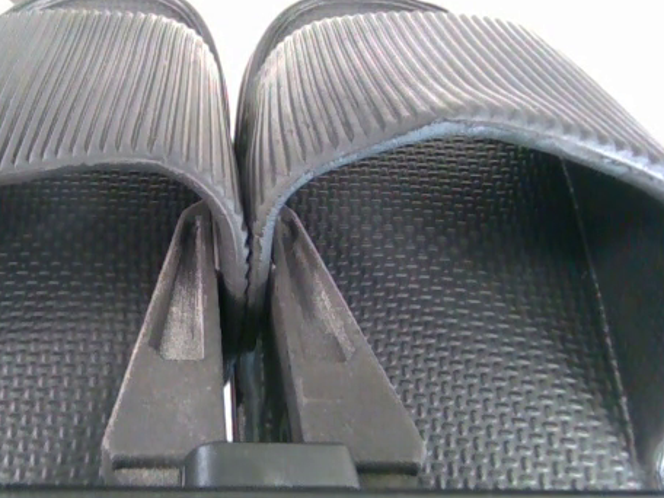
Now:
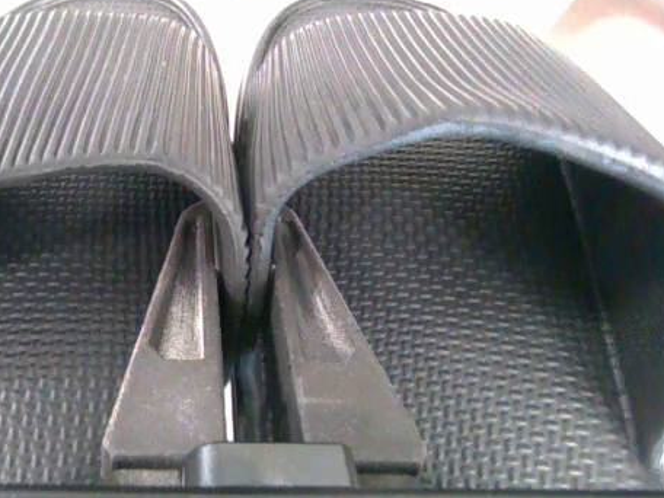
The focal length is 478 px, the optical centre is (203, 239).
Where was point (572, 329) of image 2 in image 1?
moved
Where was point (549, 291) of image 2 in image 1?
moved
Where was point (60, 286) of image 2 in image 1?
moved
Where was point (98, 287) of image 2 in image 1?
moved
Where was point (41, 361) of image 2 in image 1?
moved
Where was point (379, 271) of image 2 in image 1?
moved
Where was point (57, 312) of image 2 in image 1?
moved
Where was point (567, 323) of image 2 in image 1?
moved
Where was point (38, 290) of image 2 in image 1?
moved
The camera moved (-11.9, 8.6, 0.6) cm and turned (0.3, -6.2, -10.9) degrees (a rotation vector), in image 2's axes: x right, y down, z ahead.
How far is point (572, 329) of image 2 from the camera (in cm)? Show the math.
In image 1: it moved, so can't triangulate
Estimated depth ≈ 11.3 cm
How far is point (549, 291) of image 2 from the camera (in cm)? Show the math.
In image 1: it moved, so can't triangulate
Estimated depth ≈ 11.9 cm
